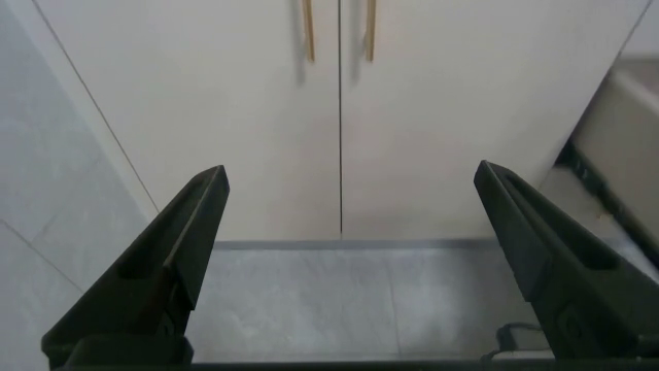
Are the camera and the point at <174, 52> separated by more than 24 centimeters? True or false?
=> True
Please tell me the depth of the double cabinet doors @ <432, 103> as seen from the camera.
=> 52.9 centimeters
Checking: how far is the point at <234, 91> from my camera right now?
=> 50.7 centimeters
please estimate depth for the point at <346, 302>
=> 77.4 centimeters
camera to the point at <73, 165> distance pls
=> 50.8 centimeters
